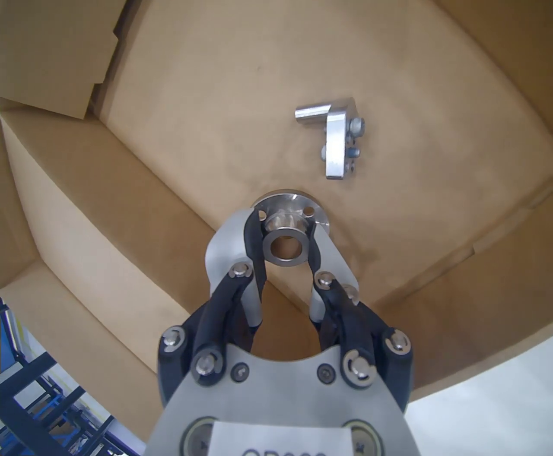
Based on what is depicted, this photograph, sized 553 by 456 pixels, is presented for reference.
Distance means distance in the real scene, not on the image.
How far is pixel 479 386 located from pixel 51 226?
396 mm

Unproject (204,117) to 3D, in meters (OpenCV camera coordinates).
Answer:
(-0.050, -0.084, 0.152)

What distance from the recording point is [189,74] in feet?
0.47

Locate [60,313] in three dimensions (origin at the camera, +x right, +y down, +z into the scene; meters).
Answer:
(-0.243, 0.097, 0.222)

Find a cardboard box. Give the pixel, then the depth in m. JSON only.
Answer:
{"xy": [208, 107], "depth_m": 0.149}

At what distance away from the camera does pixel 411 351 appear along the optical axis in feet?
0.22

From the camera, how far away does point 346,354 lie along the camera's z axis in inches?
2.40

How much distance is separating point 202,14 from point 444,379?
253mm

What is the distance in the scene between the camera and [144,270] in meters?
0.13

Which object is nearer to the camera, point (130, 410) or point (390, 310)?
point (390, 310)

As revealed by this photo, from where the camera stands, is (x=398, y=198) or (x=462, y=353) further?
(x=398, y=198)

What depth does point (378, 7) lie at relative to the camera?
0.10 meters

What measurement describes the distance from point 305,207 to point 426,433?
0.28 metres

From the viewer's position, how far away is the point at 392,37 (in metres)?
0.10

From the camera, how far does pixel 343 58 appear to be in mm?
115

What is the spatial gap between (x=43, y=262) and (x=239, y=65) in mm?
309

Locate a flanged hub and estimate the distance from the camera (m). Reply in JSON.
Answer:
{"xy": [296, 202], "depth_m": 0.137}

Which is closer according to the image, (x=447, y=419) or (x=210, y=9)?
(x=210, y=9)

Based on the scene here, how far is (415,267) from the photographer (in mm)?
143
